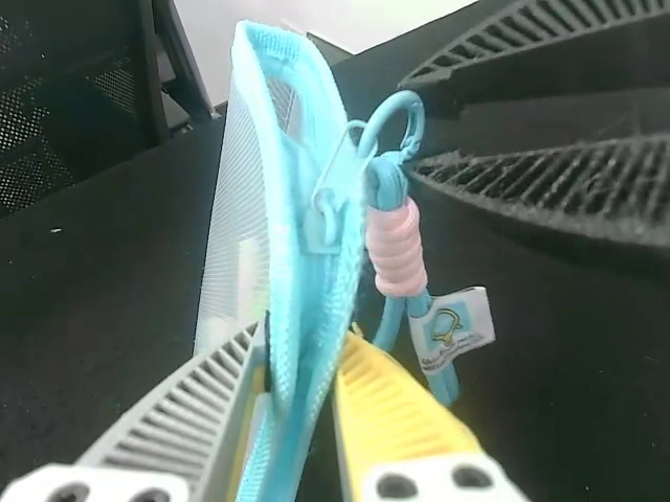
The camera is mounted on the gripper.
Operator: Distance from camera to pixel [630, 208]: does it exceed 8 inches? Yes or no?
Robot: No
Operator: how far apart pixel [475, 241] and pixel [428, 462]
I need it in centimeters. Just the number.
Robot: 28.5
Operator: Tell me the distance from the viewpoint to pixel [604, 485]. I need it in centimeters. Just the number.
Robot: 22.8
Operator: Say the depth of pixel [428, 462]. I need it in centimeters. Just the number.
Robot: 7.9
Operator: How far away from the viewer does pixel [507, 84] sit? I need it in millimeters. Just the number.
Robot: 123
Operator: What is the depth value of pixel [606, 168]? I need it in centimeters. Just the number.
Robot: 9.4
